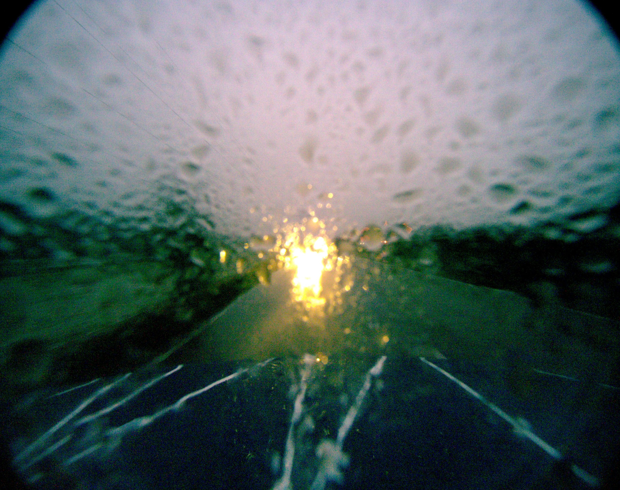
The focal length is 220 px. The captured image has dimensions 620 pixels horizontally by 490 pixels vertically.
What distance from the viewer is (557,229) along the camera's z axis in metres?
9.74

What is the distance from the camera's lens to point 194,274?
1124cm

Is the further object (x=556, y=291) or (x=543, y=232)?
(x=543, y=232)

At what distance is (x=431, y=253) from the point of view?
3011 centimetres

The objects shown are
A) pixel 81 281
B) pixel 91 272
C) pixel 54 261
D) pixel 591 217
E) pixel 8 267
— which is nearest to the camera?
pixel 591 217

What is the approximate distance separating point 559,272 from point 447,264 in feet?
49.6

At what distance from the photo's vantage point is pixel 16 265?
50.7 m

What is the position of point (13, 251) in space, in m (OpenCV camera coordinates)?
(-101.36, 1.37, 74.22)

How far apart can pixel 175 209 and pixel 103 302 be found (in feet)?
51.9

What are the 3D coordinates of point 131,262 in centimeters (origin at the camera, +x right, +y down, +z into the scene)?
(-5066, 432, 6138)

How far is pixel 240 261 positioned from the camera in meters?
63.4

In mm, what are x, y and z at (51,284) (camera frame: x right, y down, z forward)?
(-34655, 4864, 28993)

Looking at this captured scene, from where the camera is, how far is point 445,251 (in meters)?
27.5

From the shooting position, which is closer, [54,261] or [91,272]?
[91,272]

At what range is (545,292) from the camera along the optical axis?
9.14 m

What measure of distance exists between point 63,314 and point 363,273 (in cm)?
2233

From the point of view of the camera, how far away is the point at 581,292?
341 inches

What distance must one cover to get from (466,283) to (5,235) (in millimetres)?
134866

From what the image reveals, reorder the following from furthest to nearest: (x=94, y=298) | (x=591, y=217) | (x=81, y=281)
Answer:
(x=81, y=281)
(x=94, y=298)
(x=591, y=217)

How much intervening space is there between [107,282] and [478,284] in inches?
1622

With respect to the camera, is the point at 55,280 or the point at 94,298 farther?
the point at 55,280

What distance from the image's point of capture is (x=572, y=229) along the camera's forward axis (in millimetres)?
9115

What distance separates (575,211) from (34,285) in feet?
166
